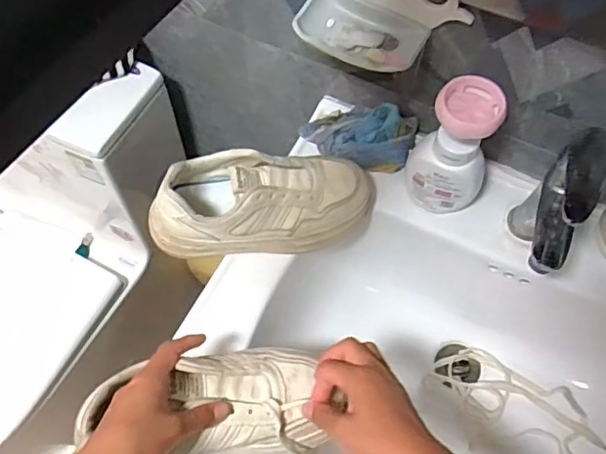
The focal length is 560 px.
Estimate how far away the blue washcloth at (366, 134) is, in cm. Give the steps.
Edge pixels: (302, 126), (406, 162)
Physical span parallel to the image plane ≈ 13.1 cm
Apparent span = √((406 − 302)² + (162 − 126)²) = 110 px
Distance from the camera = focal length × physical span ÷ apparent span = 560 × 13.1 ÷ 110 = 66.7 cm
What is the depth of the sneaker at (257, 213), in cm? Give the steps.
Edge pixels: (150, 206), (374, 195)
Physical span parallel to the image plane ≈ 24.1 cm
Apparent span = √((374 − 150)² + (206 − 195)²) = 224 px
Distance from the camera = focal length × physical span ÷ apparent span = 560 × 24.1 ÷ 224 = 60.2 cm
